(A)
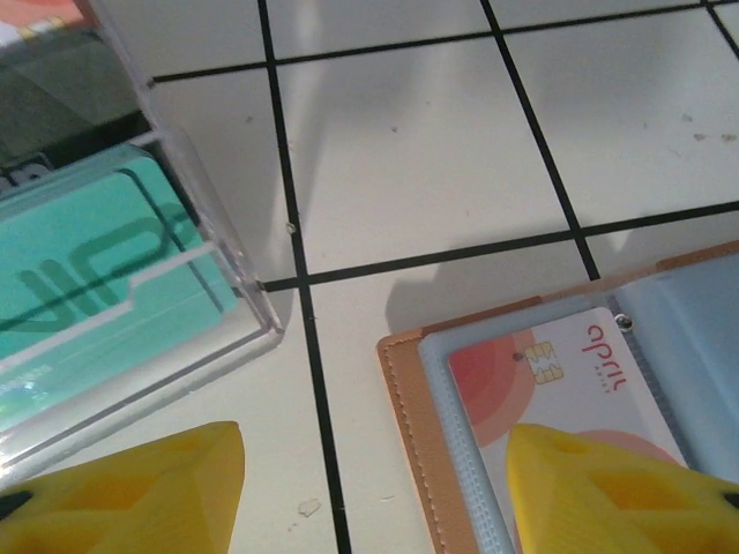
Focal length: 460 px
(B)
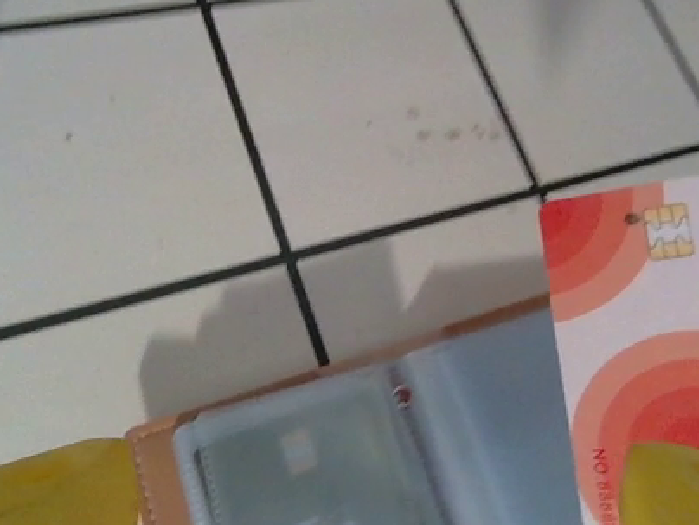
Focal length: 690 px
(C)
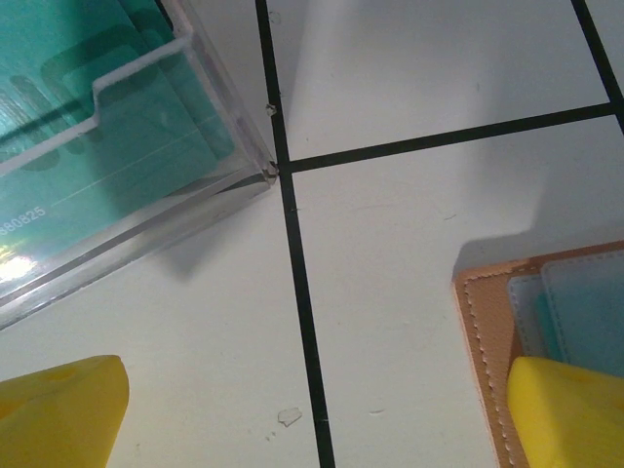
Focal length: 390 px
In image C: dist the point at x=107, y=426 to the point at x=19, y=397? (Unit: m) Just about 0.023 m.
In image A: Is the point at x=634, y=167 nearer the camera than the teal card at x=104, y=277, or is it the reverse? I'd say the teal card at x=104, y=277.
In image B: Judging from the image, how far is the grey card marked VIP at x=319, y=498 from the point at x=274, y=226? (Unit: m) The distance is about 0.085 m.
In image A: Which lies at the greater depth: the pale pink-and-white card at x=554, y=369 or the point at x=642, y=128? Looks like the point at x=642, y=128.
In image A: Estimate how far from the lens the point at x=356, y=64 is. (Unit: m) Somewhere near 0.192 m.
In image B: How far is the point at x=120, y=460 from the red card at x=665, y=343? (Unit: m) Roughly 0.109 m.
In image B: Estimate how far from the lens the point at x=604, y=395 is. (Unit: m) The point at x=604, y=395 sits about 0.150 m away.
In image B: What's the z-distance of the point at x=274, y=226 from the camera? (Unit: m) I'd say 0.224 m.
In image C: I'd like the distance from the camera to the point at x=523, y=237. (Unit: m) That's 0.106 m.
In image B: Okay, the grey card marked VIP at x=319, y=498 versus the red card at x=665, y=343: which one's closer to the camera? The red card is closer.
